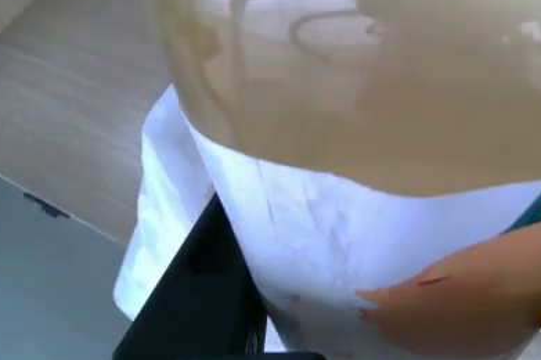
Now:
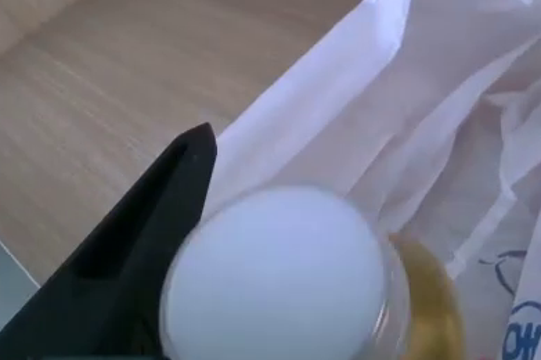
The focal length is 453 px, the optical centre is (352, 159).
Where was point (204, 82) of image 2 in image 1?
[153, 60]
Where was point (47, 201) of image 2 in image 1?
[56, 159]
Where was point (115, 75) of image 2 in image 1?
[82, 62]
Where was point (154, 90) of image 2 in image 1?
[116, 70]
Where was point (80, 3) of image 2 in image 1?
[33, 4]
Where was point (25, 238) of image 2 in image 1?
[48, 185]
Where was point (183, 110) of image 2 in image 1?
[142, 82]
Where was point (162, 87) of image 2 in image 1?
[122, 67]
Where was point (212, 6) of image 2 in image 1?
out of view
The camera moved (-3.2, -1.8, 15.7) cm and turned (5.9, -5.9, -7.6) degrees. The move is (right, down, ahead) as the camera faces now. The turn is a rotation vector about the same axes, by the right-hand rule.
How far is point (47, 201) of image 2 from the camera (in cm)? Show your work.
Same point in image 1: (56, 159)
Lens distortion: small
Corrected for the turn = (56, 159) rotated by (-5.9, 5.9, 7.6) degrees = (118, 170)
Disparity in x = 118 - 47 = 71 px
Pixels from centre = 118 - 352 = -234 px
Depth = (focal length · move right - pixels from centre · move ahead) / disparity = (453 · (-3.2) - (-234) · 15.7) / 71 = (-1449.6 - (-3673.8)) / 71 = 2224.2 / 71 = 31.3 cm
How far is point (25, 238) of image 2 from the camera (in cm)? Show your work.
Same point in image 1: (48, 185)
Lens distortion: small
Corrected for the turn = (48, 185) rotated by (-5.9, 5.9, 7.6) degrees = (106, 194)
Disparity in x = 106 - 25 = 81 px
Pixels from centre = 106 - 352 = -246 px
Depth = (focal length · move right - pixels from centre · move ahead) / disparity = (453 · (-3.2) - (-246) · 15.7) / 81 = (-1449.6 - (-3862.2)) / 81 = 2412.6 / 81 = 29.8 cm
